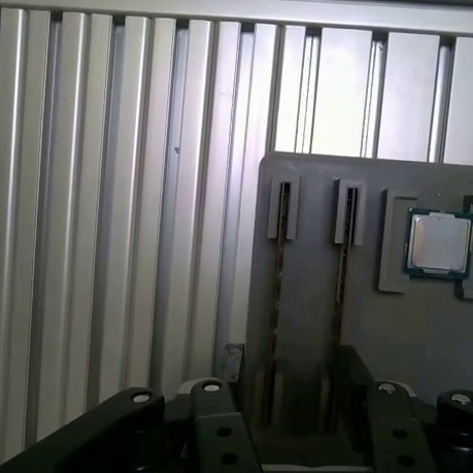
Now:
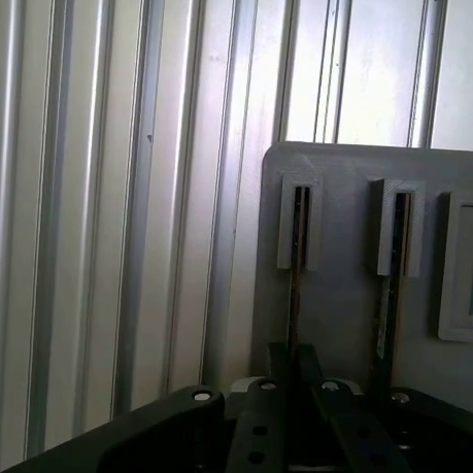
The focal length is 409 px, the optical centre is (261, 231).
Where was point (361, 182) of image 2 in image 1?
[327, 181]
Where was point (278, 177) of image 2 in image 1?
[269, 176]
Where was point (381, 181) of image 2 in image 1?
[338, 180]
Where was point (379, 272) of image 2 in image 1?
[336, 241]
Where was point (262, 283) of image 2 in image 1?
[257, 253]
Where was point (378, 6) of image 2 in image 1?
[339, 55]
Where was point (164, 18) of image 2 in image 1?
[187, 64]
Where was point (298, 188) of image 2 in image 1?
[282, 183]
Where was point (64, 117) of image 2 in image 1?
[116, 136]
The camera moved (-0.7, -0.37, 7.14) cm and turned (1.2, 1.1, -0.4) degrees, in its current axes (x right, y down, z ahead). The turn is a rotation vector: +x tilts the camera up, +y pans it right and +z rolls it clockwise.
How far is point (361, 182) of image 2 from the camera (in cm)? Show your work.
Match in image 1: (327, 181)
Lens distortion: small
With the camera's turn undone = (327, 181) rotated by (-1.2, -1.1, 0.4) degrees = (319, 190)
Shift in x = 319 - 361 = -42 px
Pixels from centre = 319 - 261 = 58 px
Depth = (focal length × move right - pixels from centre × move ahead) / shift = (409 × (-0.7) - 58 × 7.14) / (-42) = (-286.3 - 414.12) / (-42) = -700.42 / (-42) = 16.7 cm
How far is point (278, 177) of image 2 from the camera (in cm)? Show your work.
Match in image 1: (269, 176)
Lens distortion: small
With the camera's turn undone = (269, 176) rotated by (-1.2, -1.1, 0.4) degrees = (261, 185)
Shift in x = 261 - 278 = -17 px
Pixels from centre = 261 - 261 = 0 px
Depth = (focal length × move right - pixels from centre × move ahead) / shift = (409 × (-0.7) - 0 × 7.14) / (-17) = (-286.3 - 0) / (-17) = -286.3 / (-17) = 16.8 cm
